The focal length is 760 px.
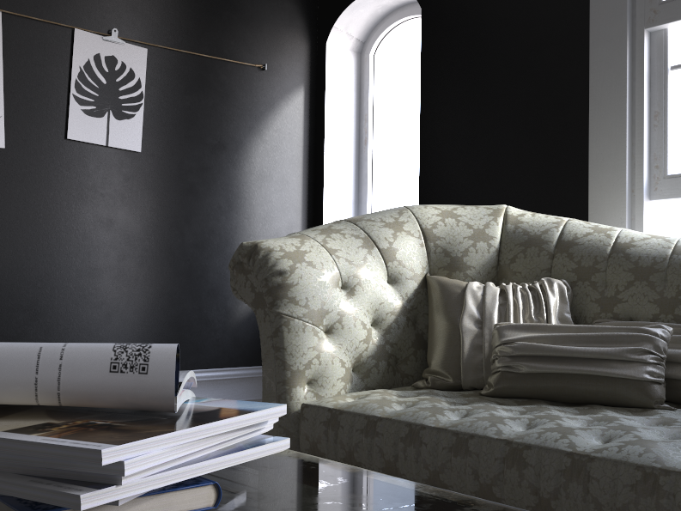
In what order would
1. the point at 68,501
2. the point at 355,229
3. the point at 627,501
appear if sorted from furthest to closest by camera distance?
the point at 355,229 → the point at 627,501 → the point at 68,501

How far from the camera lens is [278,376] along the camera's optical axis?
95.5 inches

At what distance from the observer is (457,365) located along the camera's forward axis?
97.8 inches

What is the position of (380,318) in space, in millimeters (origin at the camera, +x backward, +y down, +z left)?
(-2688, 222, -143)

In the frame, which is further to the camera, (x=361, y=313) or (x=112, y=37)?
(x=112, y=37)

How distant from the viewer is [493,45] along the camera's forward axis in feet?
12.9

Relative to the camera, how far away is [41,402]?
0.62m

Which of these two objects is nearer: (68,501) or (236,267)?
(68,501)

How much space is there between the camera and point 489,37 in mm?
3959

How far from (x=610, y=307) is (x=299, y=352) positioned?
42.2 inches

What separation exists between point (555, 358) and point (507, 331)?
0.20m

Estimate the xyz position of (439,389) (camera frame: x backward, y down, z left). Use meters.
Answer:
(-2.50, 0.44, -0.33)

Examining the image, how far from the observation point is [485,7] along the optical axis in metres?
3.99

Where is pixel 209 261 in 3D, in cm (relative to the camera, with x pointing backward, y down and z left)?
(-442, 4, 75)

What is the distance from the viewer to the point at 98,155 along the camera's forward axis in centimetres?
400

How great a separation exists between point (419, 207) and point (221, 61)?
2.06 m

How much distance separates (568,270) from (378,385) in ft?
2.63

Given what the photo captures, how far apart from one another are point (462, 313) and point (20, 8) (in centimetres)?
269

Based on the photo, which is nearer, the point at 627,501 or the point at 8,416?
the point at 8,416

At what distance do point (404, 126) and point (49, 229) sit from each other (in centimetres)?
223

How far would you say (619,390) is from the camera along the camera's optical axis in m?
2.10

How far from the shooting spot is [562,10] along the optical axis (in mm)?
3635

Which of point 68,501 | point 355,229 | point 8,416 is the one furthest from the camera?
point 355,229
